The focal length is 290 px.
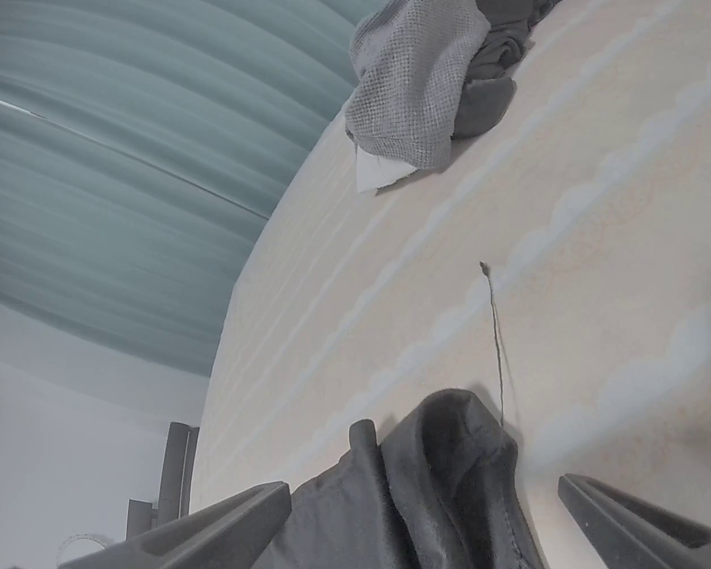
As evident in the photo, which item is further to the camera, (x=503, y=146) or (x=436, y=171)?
(x=436, y=171)

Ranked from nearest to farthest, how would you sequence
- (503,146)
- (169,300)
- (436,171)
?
(503,146) → (436,171) → (169,300)

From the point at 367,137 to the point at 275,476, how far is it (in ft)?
1.049

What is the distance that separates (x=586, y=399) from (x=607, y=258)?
0.055 meters

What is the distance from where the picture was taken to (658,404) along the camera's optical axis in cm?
5.3

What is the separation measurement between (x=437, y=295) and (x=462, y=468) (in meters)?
0.095

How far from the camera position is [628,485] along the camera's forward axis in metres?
0.050

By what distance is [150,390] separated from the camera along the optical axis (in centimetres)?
205.9

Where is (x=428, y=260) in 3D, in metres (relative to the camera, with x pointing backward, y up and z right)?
(-0.184, 0.016, 0.046)

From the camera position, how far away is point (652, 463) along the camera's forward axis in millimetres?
47

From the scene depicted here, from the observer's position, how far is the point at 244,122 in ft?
4.223

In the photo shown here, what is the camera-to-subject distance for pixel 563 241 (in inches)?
4.23

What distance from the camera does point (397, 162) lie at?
23.3 cm

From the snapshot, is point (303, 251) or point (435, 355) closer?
point (435, 355)

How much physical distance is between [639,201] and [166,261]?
81.52 inches

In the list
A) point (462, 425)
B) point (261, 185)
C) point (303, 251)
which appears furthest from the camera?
point (261, 185)

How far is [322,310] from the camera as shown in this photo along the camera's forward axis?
0.989 ft

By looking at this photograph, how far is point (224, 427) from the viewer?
0.561 m

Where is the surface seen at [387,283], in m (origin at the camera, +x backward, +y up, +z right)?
(-0.214, 0.001, 0.023)

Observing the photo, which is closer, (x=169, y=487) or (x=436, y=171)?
(x=436, y=171)

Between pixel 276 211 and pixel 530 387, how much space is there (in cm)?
119.5

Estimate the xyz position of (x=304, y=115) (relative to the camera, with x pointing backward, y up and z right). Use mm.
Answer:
(-1294, 765, -253)
